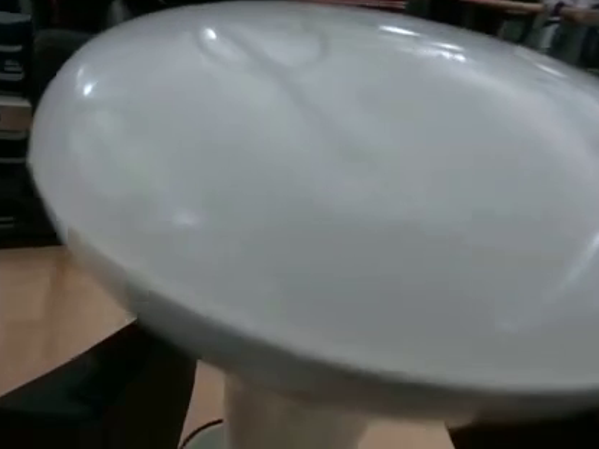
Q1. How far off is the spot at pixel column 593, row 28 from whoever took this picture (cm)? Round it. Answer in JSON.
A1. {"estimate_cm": 273}

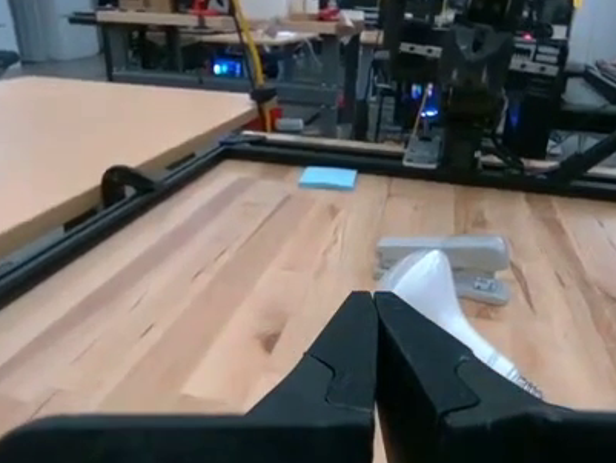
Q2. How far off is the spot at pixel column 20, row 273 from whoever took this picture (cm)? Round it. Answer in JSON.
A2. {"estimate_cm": 43}

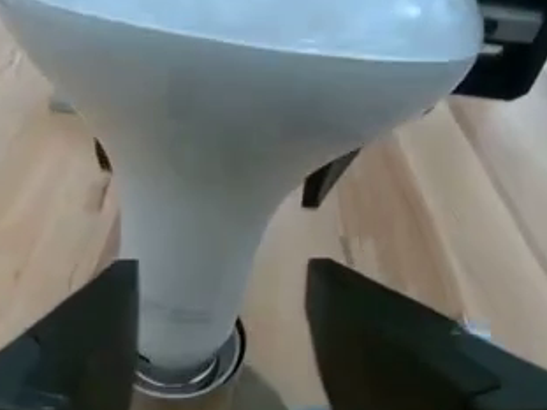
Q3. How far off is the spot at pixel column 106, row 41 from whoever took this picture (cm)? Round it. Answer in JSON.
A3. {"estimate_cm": 9}

